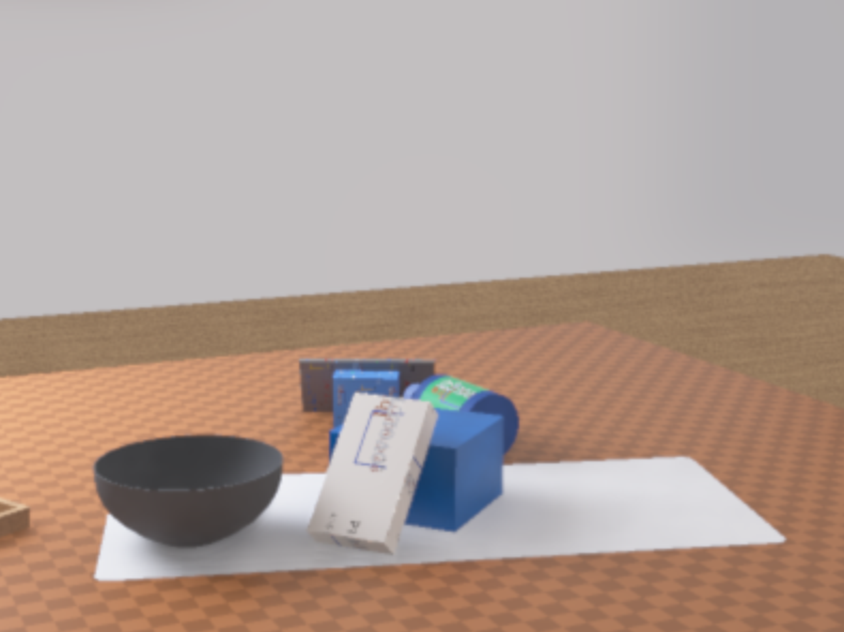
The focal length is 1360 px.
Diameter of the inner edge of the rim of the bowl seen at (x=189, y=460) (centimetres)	15.0 centimeters
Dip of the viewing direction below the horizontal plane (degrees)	11 deg
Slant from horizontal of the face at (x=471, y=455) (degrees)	89 deg
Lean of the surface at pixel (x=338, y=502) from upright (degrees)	43 deg
